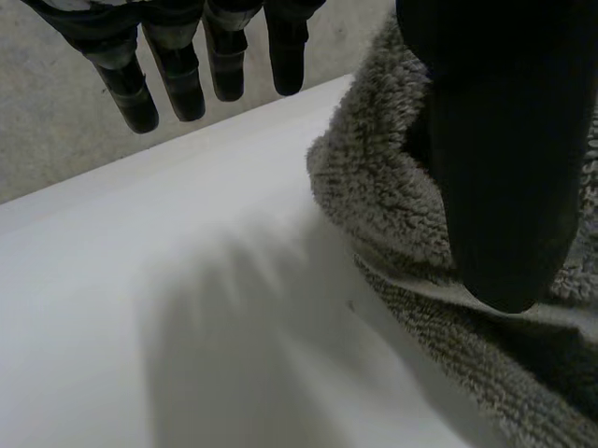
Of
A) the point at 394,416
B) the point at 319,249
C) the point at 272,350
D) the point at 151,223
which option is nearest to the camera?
the point at 394,416

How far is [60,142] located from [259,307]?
433 mm

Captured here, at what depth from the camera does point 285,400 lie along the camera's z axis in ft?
0.82

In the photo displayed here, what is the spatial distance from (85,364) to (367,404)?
220 millimetres

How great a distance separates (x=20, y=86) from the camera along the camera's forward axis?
1.606 ft

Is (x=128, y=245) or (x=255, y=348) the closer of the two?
(x=255, y=348)

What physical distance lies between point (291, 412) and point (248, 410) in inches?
1.19

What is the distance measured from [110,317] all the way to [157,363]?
0.243 ft

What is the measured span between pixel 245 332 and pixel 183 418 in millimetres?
74

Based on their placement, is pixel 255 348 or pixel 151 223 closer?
pixel 255 348

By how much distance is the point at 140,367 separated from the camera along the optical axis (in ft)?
0.92

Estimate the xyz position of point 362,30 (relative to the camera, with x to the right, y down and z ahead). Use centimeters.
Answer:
(11.8, -37.6, 69.5)

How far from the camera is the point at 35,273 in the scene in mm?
373

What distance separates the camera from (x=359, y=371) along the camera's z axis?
259 mm

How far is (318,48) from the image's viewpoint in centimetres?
66.8

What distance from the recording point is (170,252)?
37.8 cm

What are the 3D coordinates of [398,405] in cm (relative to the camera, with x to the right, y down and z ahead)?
(6.5, 11.7, 23.9)

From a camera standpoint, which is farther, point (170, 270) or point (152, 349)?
point (170, 270)

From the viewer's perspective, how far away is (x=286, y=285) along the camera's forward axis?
325mm

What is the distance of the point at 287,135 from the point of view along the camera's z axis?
53.2 centimetres

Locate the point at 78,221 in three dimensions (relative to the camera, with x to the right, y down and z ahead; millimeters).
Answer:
(-274, -7, 449)

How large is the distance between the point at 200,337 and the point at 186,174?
0.882 ft

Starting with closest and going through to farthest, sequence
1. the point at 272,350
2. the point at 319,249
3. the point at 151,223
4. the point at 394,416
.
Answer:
the point at 394,416, the point at 272,350, the point at 319,249, the point at 151,223
